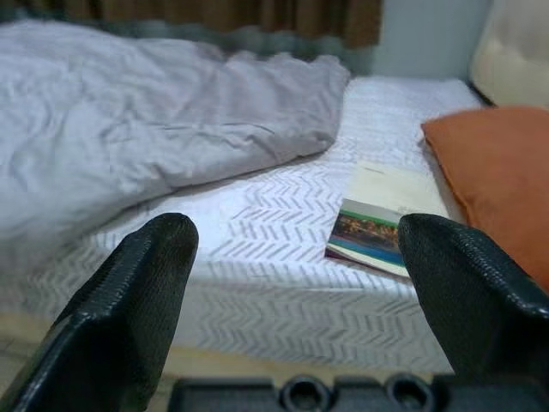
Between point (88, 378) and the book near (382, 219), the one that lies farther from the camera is the book near (382, 219).
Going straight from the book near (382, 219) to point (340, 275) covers 13.3 centimetres.
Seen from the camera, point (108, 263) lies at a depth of 7.0 centimetres.
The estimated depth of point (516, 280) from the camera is 6.4 centimetres.
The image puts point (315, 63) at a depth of 115.0 centimetres.
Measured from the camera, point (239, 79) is 103.0 centimetres away.
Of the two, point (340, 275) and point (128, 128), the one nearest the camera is point (340, 275).
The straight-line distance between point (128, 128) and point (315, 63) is 72.0 centimetres.
